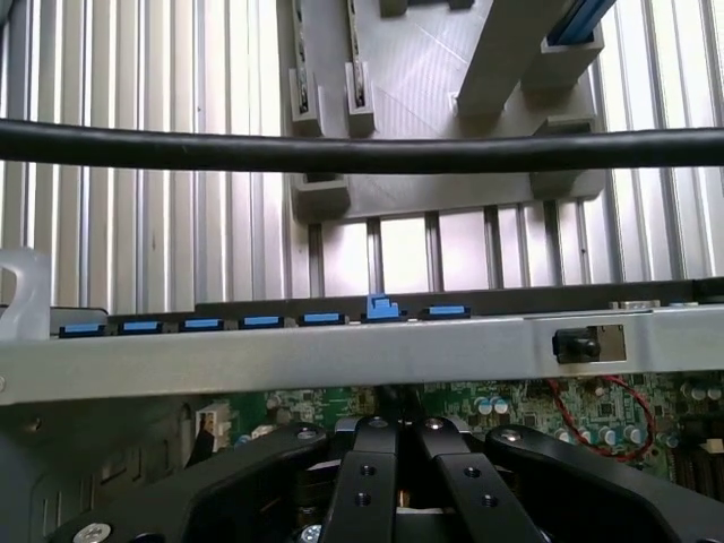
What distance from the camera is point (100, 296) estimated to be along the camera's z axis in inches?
11.52

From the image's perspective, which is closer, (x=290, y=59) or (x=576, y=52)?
(x=576, y=52)

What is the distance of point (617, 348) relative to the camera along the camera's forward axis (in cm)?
12.1

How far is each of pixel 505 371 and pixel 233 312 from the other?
0.669 ft

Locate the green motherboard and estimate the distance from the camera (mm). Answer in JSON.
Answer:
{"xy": [588, 401], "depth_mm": 264}

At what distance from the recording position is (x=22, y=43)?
0.317 meters

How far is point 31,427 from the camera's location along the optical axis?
142 mm

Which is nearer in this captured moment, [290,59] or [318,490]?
[318,490]

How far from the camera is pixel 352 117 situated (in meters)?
0.278

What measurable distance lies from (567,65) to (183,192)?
0.853 ft

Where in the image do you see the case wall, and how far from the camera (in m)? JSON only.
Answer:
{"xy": [341, 354], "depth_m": 0.121}

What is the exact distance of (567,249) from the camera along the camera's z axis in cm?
29.4

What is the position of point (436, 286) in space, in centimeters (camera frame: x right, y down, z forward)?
(4.9, 0.7, 29.3)

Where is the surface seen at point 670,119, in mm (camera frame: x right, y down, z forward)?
(212, -108, 301)

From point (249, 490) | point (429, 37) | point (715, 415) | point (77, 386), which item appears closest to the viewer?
point (249, 490)

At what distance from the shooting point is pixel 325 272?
293 millimetres

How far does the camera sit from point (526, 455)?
100 millimetres

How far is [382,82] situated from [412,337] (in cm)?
23.3

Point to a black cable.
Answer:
(341, 153)
